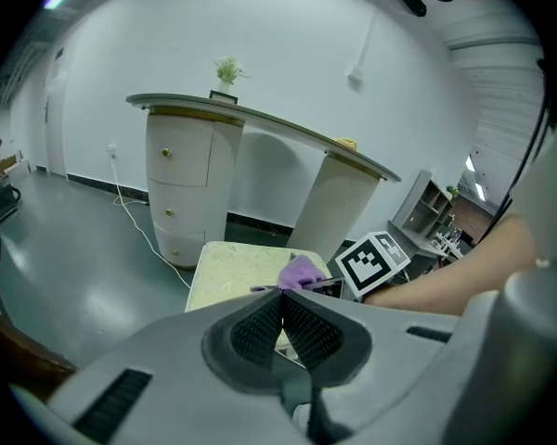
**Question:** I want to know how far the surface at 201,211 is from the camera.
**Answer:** 53 cm

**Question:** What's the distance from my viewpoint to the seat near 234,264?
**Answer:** 30 cm

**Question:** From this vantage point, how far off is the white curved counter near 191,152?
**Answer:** 38 cm

